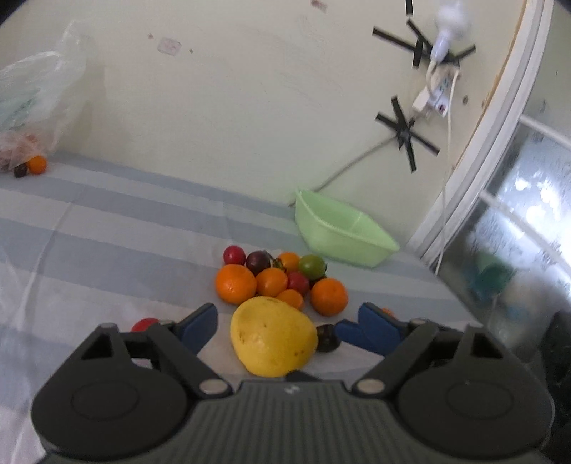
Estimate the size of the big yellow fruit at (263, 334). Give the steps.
Real span ~ 6.2 cm
Opposite edges: (232, 314), (307, 363)
Span in pixels = sqrt((307 - 232)**2 + (363 - 314)**2) = 90 px
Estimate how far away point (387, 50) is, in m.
0.403
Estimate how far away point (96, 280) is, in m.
0.181
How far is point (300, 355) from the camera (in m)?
0.167
